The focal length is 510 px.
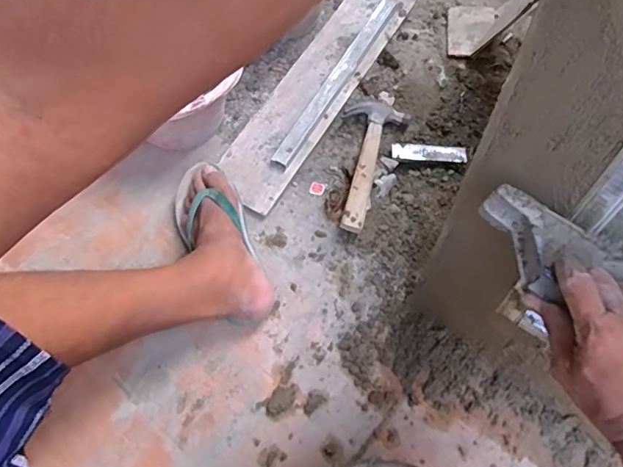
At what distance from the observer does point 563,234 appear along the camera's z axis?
1.491 feet

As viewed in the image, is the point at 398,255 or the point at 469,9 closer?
the point at 398,255

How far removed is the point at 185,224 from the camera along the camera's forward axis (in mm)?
841

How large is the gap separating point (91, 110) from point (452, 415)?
71.2 centimetres

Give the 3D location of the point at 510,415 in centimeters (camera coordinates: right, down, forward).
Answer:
(28.6, 25.4, 75.3)

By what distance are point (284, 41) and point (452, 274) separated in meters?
0.59

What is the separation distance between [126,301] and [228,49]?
55.0cm

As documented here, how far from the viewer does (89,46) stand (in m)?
0.15

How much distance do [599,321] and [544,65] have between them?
0.20 meters

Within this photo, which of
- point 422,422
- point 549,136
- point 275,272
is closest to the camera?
point 549,136

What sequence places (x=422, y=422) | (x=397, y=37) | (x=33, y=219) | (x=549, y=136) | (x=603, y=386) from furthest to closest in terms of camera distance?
(x=397, y=37) > (x=422, y=422) > (x=549, y=136) > (x=603, y=386) > (x=33, y=219)

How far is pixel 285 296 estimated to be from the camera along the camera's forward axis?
2.722ft

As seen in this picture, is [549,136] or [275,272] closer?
[549,136]

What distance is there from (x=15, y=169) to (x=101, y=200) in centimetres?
80.0

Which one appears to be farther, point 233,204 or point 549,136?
point 233,204

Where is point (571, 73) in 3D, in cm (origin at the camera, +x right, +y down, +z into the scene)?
(20.2, -12.4, 37.3)

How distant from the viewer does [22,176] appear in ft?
0.53

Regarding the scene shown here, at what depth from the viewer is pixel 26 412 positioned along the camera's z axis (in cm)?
62.8

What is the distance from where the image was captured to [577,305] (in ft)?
1.30

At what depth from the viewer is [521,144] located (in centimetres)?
45.4

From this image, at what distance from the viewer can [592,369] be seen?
385mm

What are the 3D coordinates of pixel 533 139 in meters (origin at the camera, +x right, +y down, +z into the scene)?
(0.199, -0.085, 0.440)

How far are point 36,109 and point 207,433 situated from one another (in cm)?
66.0
